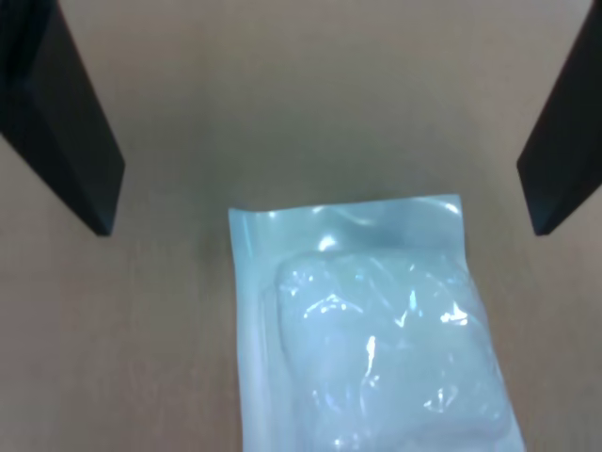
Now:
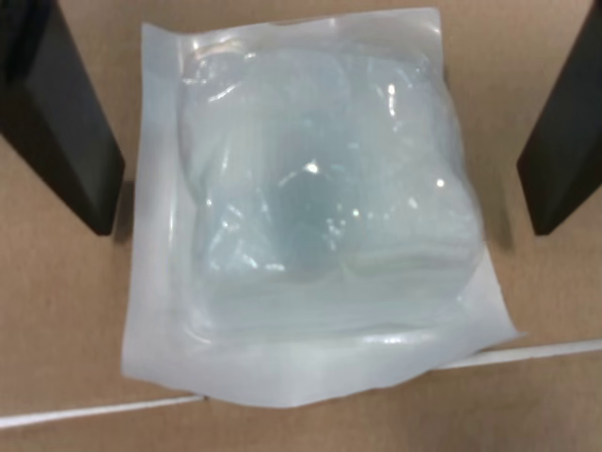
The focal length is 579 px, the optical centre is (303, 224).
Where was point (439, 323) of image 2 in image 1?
out of view
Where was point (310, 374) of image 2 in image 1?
out of view
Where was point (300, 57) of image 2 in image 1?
[367, 270]
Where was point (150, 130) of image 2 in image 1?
[240, 301]
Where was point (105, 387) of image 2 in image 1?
out of view
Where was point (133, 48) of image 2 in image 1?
[220, 225]
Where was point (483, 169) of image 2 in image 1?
[501, 325]
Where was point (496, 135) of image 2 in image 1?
[510, 294]
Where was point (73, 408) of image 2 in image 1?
out of view
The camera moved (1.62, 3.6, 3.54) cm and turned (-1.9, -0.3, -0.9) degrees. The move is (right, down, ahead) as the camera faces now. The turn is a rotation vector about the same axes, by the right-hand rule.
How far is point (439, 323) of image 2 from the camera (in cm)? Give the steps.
Same point in image 1: out of view, so can't triangulate
Depth by eye ≈ 10.7 cm
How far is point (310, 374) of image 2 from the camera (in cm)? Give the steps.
Same point in image 1: out of view, so can't triangulate
Depth by eye ≈ 10.2 cm
